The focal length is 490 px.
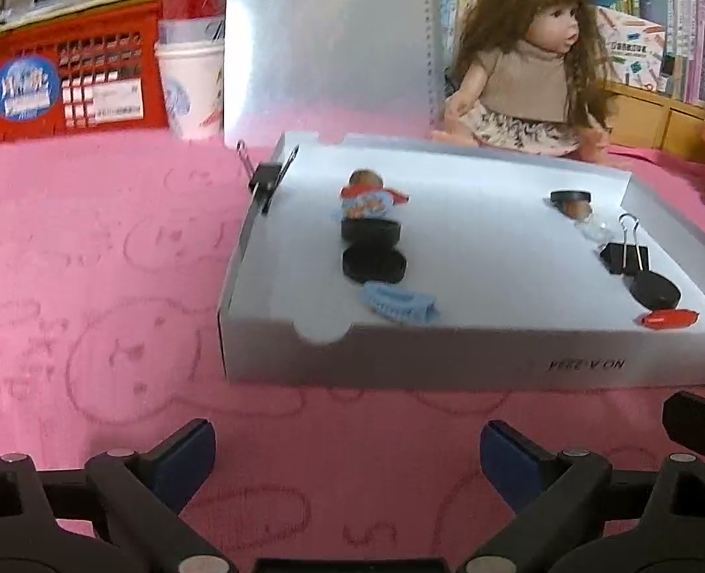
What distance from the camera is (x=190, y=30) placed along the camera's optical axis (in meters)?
0.40

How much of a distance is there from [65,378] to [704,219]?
562 millimetres

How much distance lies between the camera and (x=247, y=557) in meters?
0.13

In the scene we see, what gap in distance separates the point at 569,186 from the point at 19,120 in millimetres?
607

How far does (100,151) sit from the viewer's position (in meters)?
0.43

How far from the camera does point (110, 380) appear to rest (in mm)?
187

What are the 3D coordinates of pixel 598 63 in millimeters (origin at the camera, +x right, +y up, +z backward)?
(275, 254, -461)

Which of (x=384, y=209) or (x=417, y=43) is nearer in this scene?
(x=384, y=209)

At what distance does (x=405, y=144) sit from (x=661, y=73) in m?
0.46

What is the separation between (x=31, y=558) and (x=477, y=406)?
0.558 feet

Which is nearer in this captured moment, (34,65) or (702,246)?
(702,246)

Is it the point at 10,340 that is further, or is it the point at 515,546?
the point at 10,340

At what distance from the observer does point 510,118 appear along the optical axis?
493mm

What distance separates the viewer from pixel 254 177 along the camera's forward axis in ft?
0.93

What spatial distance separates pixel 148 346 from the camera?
8.14 inches

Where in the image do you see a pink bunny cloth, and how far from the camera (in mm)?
(24, 287), 236 mm

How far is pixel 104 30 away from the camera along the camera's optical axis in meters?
0.43

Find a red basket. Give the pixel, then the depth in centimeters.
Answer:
(31,77), 44.9 centimeters

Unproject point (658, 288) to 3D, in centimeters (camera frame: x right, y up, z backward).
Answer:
(18.9, 0.1, -26.2)
